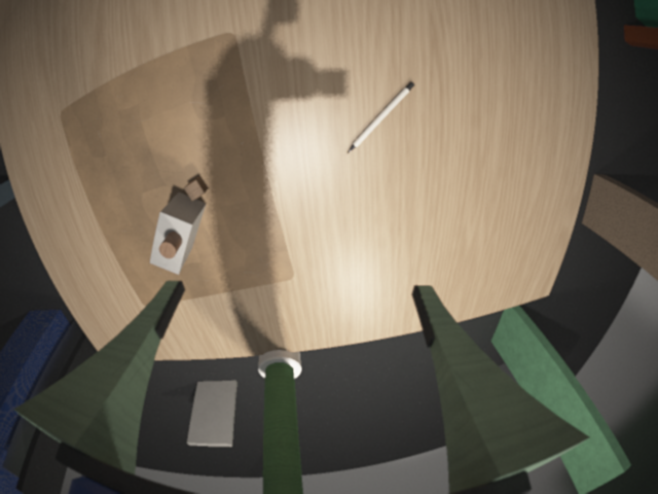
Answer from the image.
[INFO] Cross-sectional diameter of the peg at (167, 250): 1 in
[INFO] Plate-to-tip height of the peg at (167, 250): 1 in
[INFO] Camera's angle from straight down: 31°
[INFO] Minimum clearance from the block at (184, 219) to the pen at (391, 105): 8 in
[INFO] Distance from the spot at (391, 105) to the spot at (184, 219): 12 in
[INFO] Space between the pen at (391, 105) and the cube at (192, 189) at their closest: 8 in
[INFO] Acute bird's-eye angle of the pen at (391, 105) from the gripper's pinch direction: 50°
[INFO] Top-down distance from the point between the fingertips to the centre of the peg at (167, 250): 7 in
